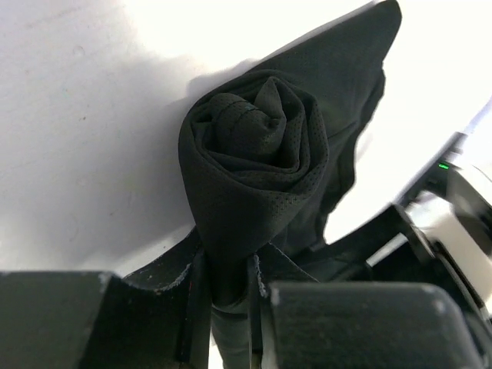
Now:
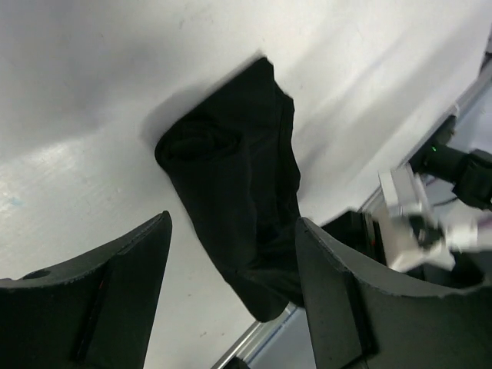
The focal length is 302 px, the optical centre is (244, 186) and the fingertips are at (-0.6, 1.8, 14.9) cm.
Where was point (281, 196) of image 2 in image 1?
[322, 209]
